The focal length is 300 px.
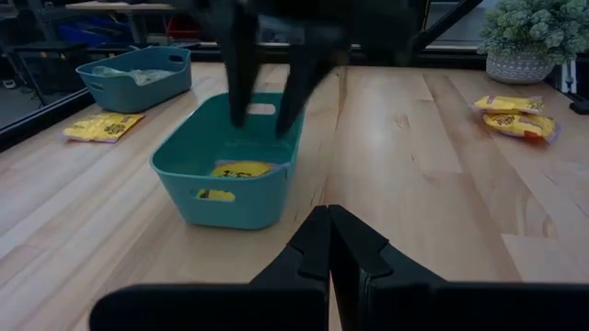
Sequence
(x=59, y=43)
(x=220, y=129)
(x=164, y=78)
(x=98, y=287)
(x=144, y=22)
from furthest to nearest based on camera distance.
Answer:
(x=144, y=22) → (x=59, y=43) → (x=164, y=78) → (x=220, y=129) → (x=98, y=287)

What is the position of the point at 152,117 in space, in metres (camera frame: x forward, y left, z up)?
(0.422, 0.205, 0.073)

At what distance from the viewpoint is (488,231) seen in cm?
23.1

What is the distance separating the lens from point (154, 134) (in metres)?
0.38

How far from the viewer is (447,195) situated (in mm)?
267

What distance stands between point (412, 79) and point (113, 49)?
90.83 inches

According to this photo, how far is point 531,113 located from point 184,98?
18.63 inches

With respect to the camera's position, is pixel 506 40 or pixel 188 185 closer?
pixel 188 185

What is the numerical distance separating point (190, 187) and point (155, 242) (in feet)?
0.20

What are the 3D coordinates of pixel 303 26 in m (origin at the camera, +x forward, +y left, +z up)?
(0.194, -0.004, 0.093)

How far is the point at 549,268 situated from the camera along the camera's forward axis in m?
0.20

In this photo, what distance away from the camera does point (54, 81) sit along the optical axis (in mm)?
2365

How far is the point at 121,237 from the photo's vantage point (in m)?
0.24

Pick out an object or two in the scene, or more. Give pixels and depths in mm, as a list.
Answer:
- yellow candy packet (241, 169): 282 mm

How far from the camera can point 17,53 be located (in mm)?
2279

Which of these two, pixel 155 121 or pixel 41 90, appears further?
pixel 41 90

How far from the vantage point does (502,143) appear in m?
0.34
